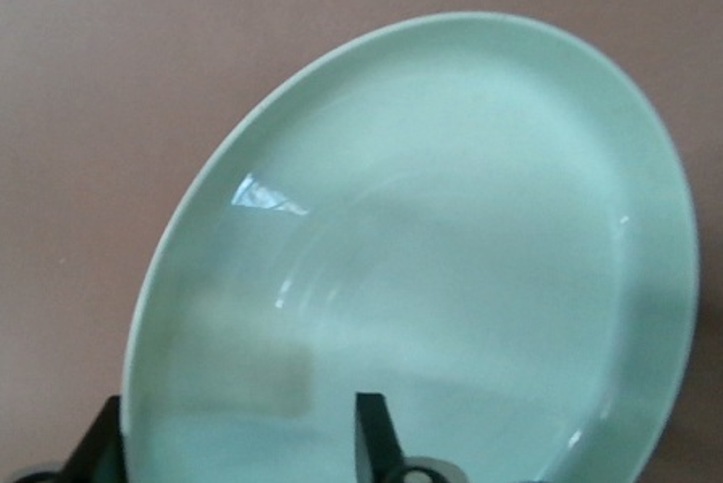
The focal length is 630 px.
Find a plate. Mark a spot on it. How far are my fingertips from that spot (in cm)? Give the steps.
Where the fingertips would meet: at (249, 423), depth ≈ 16.4 cm
Plate: at (447, 226), depth ≈ 18.2 cm
Forward = object depth − fingertip depth = 18.2 − 16.4 = 1.8 cm
Right of the fingertips ≈ 5.6 cm
Down from the fingertips ≈ -5.0 cm
Straight-line distance = √(forward² + right² + down²) = √(1.8² + 5.6² + (-5.0)²) = 7.7 cm
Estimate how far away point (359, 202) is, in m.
0.177
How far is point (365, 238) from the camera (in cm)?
18.1
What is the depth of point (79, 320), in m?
0.464
